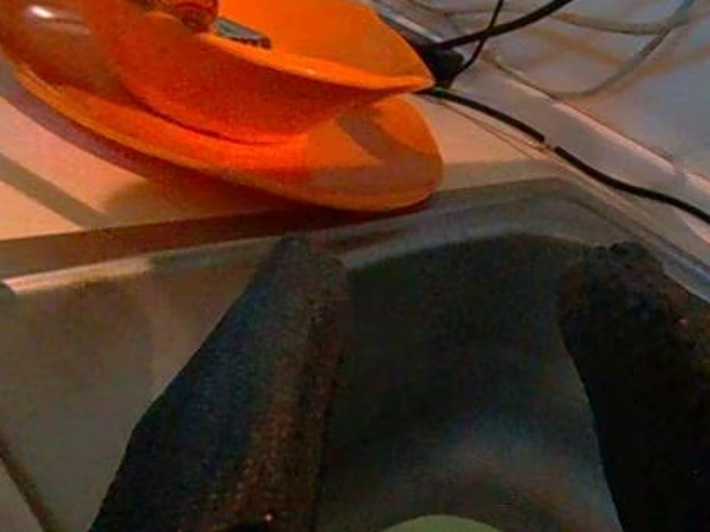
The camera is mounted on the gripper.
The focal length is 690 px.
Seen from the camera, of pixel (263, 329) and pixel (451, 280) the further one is pixel (451, 280).
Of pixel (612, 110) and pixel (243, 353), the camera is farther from pixel (612, 110).
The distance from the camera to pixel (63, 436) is 15.9 centimeters.
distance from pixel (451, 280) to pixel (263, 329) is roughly 26.9 centimeters
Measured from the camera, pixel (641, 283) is 8.3 centimeters away.
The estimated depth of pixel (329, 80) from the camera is 26.3 centimeters.
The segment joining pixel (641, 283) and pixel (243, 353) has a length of 4.9 centimeters.
